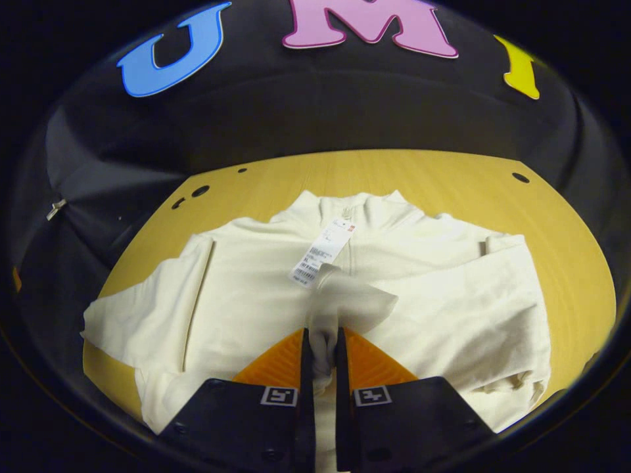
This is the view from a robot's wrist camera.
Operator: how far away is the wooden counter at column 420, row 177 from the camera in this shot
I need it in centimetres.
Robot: 38.4 centimetres.
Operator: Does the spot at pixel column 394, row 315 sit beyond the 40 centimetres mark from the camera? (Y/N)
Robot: N.
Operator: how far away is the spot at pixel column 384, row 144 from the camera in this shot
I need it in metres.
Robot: 0.482 metres.
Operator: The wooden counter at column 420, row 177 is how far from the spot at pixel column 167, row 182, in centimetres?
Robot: 69.4 centimetres.
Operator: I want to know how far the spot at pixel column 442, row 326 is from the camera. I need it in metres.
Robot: 0.155 metres.
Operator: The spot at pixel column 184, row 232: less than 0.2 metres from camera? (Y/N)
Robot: N.
